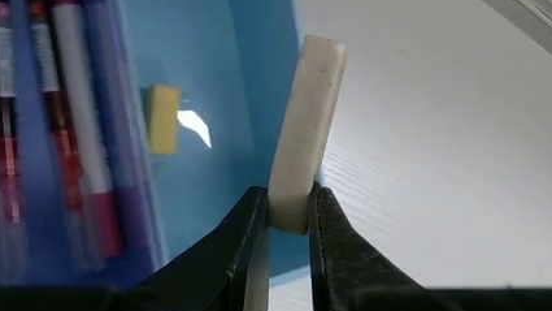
Q1. how long the pale eraser at (304, 132) is? Give it in mm.
A1. About 53mm

